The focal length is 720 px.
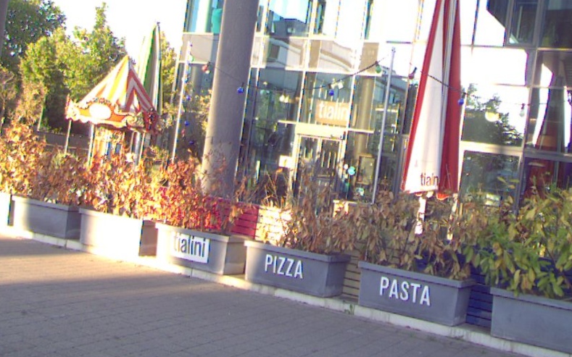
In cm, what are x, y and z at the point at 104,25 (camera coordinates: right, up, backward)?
(-798, 647, -3133)

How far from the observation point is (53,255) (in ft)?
27.7

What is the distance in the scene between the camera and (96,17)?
3126 centimetres

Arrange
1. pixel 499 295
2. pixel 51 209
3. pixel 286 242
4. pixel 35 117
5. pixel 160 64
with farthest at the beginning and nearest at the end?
pixel 160 64 → pixel 35 117 → pixel 51 209 → pixel 286 242 → pixel 499 295

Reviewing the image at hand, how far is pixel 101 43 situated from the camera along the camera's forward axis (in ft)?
102

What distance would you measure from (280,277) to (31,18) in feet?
239

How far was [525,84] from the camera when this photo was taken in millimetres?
14844

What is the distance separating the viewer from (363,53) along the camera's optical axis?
16674 millimetres

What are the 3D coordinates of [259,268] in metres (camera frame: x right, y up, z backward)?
(-0.27, -0.91, -7.49)

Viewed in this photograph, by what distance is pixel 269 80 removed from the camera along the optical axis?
66.1ft

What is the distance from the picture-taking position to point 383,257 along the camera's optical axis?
689 centimetres

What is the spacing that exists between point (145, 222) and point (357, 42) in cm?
968

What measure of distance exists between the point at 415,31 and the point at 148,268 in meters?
9.86

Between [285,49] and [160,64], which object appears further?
[285,49]

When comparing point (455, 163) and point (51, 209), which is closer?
point (51, 209)

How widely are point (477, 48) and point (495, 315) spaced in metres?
9.64

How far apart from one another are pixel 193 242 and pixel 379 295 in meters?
2.20

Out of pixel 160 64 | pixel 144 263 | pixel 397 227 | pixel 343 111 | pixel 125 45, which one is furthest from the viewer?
pixel 125 45

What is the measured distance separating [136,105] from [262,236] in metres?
4.65

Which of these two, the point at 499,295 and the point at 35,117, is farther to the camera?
the point at 35,117

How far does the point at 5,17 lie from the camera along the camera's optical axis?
13782mm

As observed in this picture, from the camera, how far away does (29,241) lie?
9.27 metres

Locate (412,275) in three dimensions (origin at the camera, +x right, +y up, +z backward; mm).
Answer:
(1174, -865, -6651)
